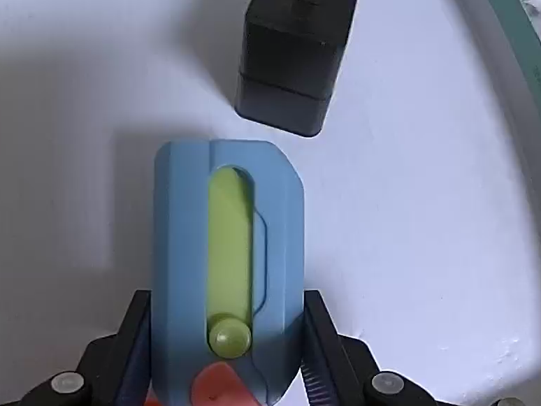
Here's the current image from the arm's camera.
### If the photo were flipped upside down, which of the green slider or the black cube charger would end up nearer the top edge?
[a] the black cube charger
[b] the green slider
b

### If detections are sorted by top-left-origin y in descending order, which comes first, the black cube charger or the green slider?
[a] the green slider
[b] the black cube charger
a

